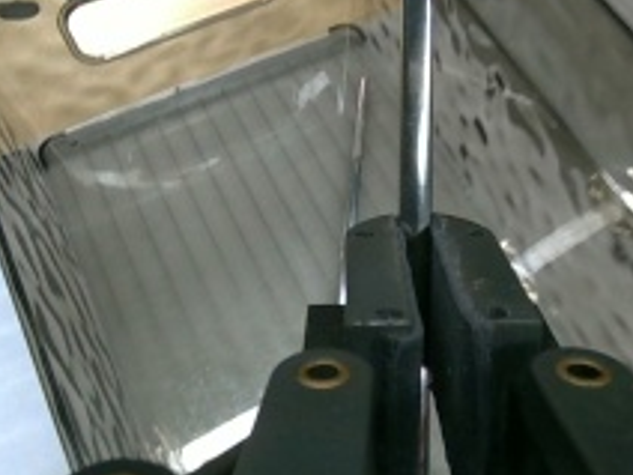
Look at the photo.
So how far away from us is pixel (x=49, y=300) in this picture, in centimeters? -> 18.5 centimeters
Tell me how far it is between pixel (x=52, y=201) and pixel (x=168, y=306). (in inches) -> 2.6 inches
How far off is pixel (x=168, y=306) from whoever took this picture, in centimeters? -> 23.8 centimeters
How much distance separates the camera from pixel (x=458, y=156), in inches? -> 9.9 inches
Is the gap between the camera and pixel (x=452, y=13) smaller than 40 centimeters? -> yes
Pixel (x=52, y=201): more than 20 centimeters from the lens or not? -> yes
